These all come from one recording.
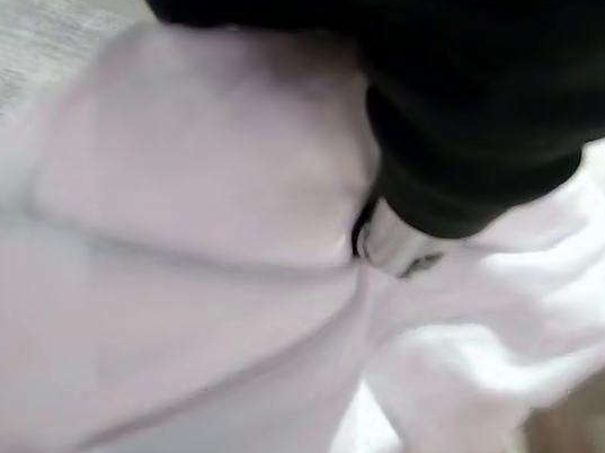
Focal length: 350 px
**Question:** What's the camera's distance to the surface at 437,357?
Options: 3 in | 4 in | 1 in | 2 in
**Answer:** 4 in

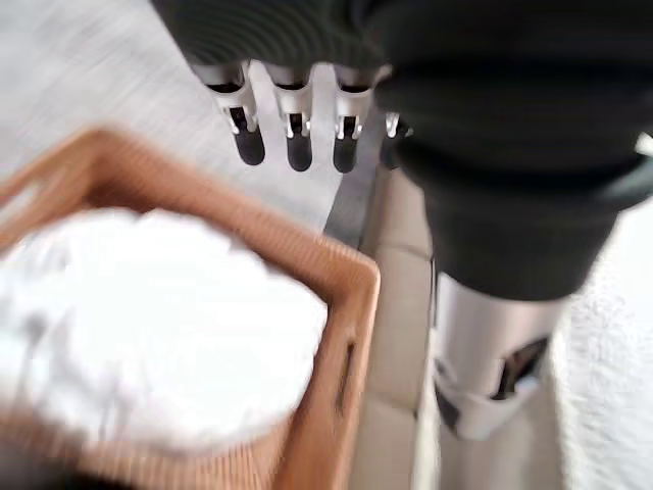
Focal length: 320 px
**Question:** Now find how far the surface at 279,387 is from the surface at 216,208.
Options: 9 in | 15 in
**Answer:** 9 in

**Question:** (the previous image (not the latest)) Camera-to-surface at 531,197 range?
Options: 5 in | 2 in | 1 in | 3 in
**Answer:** 3 in

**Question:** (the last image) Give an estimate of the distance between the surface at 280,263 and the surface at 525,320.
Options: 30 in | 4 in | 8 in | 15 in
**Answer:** 15 in

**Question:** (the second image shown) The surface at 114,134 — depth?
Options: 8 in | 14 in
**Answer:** 14 in

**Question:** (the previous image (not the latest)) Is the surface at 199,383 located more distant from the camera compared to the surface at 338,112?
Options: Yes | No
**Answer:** Yes

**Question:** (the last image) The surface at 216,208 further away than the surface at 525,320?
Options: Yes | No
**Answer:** Yes

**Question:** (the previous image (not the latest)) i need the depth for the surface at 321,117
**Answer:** 3 in

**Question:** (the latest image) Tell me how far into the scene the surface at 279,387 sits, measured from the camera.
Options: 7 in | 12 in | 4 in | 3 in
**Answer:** 12 in

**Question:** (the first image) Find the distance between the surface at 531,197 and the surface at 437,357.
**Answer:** 2 in

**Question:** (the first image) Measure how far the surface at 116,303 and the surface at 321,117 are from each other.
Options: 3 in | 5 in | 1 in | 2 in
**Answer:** 3 in

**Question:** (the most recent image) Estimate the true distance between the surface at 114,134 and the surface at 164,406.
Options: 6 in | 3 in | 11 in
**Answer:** 11 in

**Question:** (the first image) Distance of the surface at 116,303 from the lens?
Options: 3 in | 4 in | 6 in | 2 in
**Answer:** 4 in

